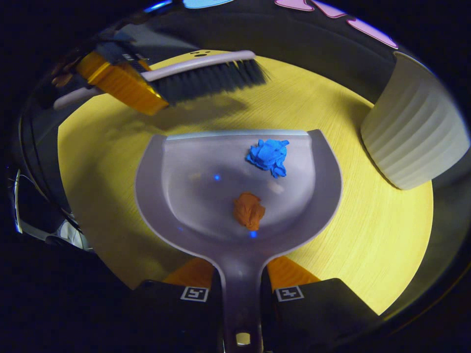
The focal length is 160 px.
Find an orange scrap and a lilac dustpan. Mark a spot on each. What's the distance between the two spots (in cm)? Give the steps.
Orange scrap: pixel (248, 210), depth ≈ 14.3 cm
Lilac dustpan: pixel (200, 196), depth ≈ 15.5 cm
Difference in the image plane ≈ 5.0 cm
Depth difference = 15.5 - 14.3 = 1.2 cm
Distance = √(difference in the image plane² + depth difference²) = √(5.0² + 1.2²) = 5.1 cm
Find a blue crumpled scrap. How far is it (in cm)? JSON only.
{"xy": [269, 156], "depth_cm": 15.9}
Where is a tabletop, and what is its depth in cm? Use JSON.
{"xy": [367, 236], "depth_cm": 13.3}
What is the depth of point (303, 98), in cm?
25.7
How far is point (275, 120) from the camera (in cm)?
21.8
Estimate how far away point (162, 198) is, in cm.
14.9
